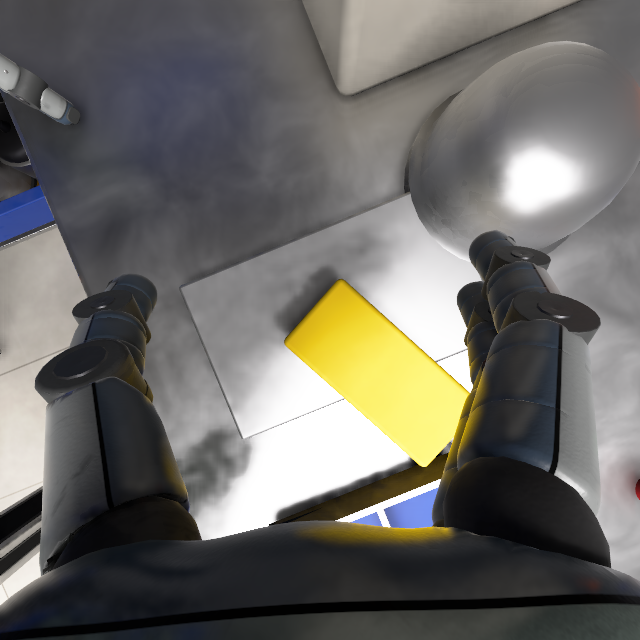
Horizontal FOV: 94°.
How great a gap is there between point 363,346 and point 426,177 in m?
0.13

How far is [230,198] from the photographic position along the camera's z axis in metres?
0.23

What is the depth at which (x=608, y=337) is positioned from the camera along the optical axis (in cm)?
23.7

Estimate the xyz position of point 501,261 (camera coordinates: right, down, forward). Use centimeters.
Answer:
(5.9, -1.9, 9.5)

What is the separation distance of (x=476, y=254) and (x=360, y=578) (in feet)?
0.37

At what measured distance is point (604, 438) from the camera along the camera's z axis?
0.24 metres

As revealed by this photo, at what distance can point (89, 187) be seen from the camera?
0.23 meters

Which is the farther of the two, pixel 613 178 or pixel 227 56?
pixel 227 56

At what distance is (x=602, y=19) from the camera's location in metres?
0.23

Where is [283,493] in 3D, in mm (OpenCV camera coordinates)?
(-30, 142, 240)

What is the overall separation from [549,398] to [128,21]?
0.36m

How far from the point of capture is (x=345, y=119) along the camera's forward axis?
0.23 metres

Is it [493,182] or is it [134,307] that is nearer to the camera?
[134,307]

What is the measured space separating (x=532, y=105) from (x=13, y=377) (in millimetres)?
1674

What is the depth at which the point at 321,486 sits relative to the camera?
24.0 cm

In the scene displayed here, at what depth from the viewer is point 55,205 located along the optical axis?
23.5 cm

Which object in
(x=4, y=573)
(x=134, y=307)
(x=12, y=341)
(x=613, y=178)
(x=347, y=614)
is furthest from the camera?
(x=12, y=341)

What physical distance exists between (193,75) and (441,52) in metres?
0.19

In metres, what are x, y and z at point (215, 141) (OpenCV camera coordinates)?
(-0.083, -0.142, 0.234)

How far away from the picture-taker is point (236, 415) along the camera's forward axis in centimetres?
22.7

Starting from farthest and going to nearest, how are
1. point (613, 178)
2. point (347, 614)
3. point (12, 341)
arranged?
point (12, 341) > point (613, 178) > point (347, 614)

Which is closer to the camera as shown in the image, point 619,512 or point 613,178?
point 613,178

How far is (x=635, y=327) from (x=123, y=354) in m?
0.34
